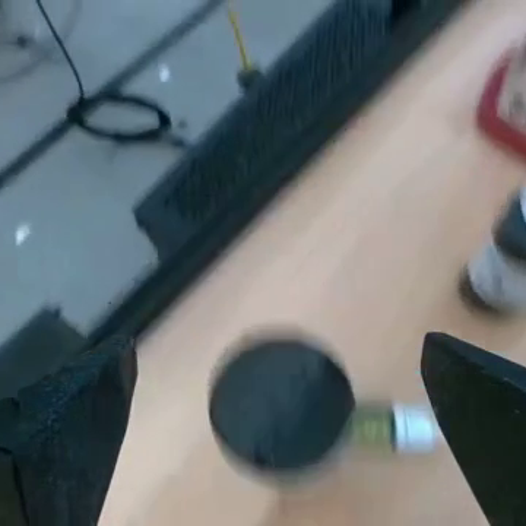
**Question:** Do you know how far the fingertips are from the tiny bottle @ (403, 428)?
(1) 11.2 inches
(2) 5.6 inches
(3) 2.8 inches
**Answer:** (2)

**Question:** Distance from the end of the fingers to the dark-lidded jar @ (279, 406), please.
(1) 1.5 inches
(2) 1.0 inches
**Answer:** (1)

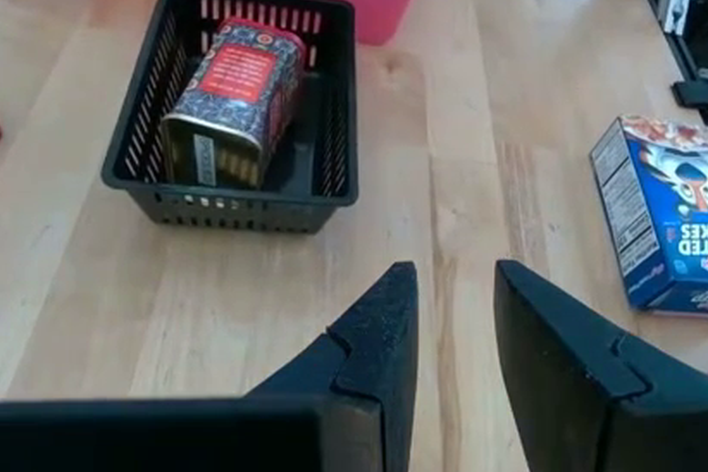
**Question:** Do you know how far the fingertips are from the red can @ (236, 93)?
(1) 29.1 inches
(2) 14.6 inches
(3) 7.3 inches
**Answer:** (3)

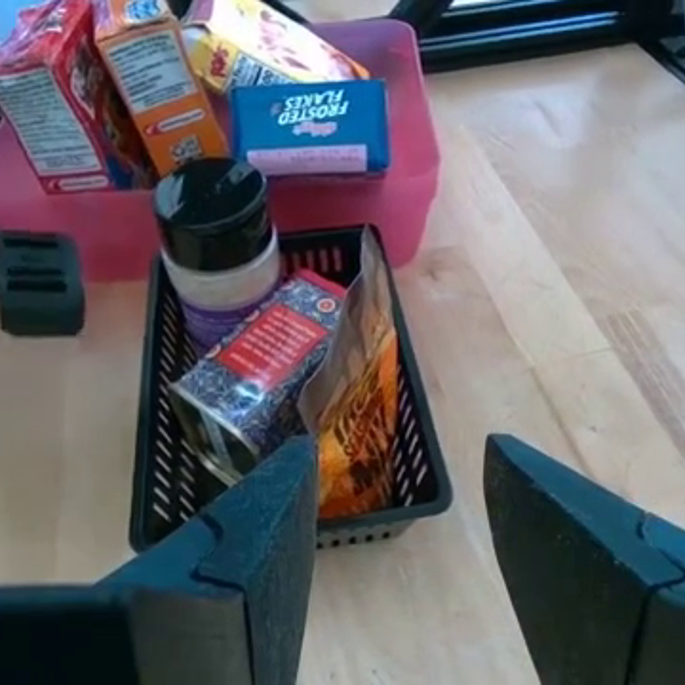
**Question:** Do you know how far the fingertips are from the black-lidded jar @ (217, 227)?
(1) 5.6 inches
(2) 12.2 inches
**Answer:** (1)

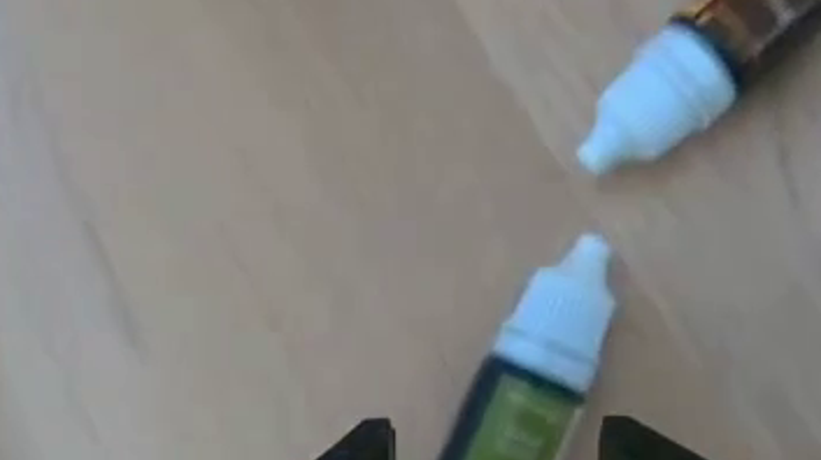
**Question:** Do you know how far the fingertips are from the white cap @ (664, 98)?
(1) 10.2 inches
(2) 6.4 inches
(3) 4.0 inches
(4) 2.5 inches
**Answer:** (4)

